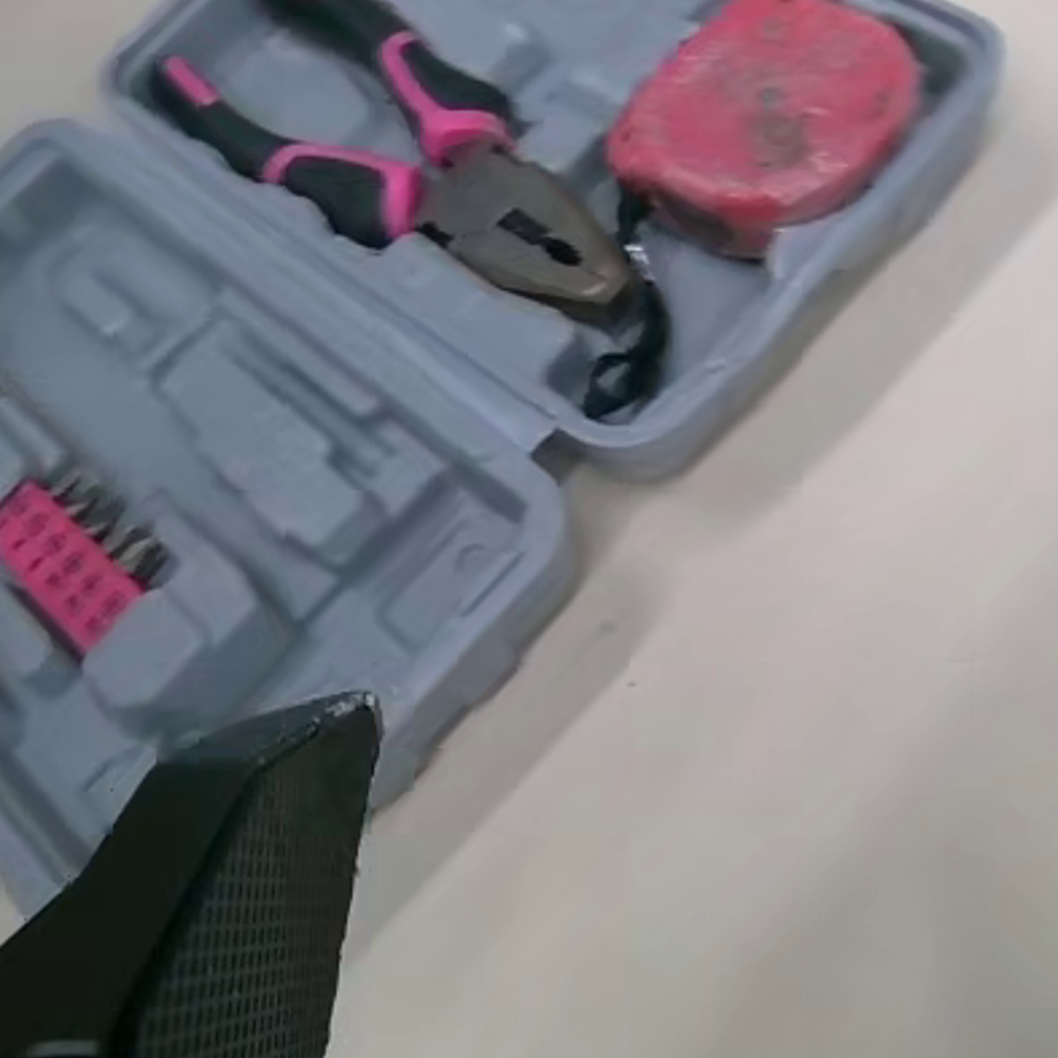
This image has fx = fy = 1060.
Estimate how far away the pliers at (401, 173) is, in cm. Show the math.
Real span ≈ 4.6 cm
Opposite edges: (351, 239), (474, 78)
Span in pixels = sqrt((474 - 351)^2 + (239 - 78)^2) = 203 px
Distance = focal length * real span / span in pixels = 1060 * 4.6 / 203 = 24.0 cm
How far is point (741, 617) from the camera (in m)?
0.194
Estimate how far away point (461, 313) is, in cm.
21.7
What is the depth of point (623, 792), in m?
0.187
